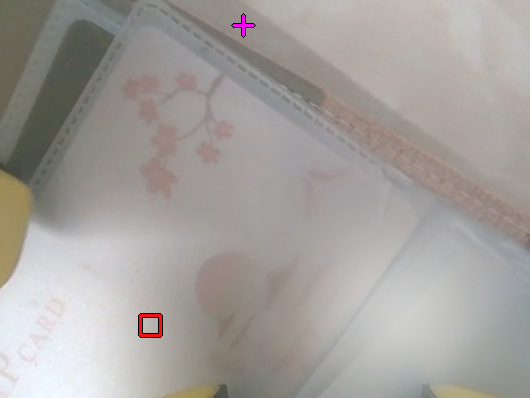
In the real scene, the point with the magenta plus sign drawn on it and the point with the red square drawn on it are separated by 57 millimetres, point to point.
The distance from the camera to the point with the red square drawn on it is 101 millimetres.
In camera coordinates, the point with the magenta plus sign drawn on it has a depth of 93 millimetres.
